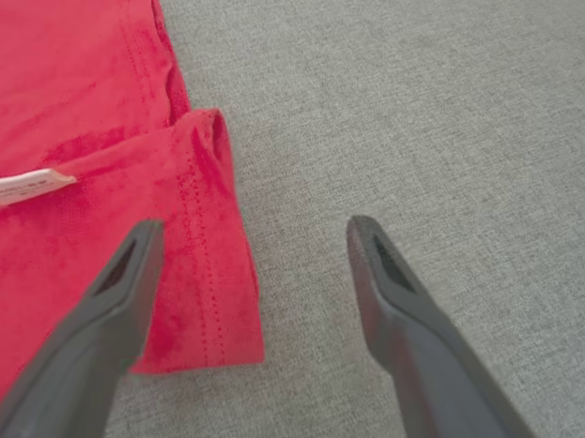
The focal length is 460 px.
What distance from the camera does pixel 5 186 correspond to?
156 mm

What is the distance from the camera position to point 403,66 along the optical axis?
21.4 centimetres

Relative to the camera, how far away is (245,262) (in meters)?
0.155

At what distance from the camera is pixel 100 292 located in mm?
85

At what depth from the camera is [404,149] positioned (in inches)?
7.42

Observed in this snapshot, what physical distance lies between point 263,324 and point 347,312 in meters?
0.029

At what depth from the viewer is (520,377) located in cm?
14.9

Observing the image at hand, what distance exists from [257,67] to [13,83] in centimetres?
11.3

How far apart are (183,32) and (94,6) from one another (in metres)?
0.054

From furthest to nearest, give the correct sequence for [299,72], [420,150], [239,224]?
1. [299,72]
2. [420,150]
3. [239,224]

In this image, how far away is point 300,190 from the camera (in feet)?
0.584

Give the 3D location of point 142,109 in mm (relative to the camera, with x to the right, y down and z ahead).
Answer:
(-64, -47, 195)

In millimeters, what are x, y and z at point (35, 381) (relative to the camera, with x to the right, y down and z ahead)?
(-38, 24, 66)

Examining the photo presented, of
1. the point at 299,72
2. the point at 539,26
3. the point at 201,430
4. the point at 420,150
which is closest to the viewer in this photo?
the point at 201,430

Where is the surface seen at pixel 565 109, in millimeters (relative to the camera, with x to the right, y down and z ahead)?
(119, -48, 204)

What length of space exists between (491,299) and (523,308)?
0.43 inches

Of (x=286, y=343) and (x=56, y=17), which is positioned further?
(x=56, y=17)

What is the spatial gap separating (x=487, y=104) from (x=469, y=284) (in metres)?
0.087

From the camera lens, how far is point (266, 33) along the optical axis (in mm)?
225

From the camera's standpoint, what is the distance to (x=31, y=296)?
157mm

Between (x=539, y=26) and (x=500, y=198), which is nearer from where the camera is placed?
(x=500, y=198)

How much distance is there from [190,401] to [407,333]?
9.1 centimetres

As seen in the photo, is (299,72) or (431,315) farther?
(299,72)
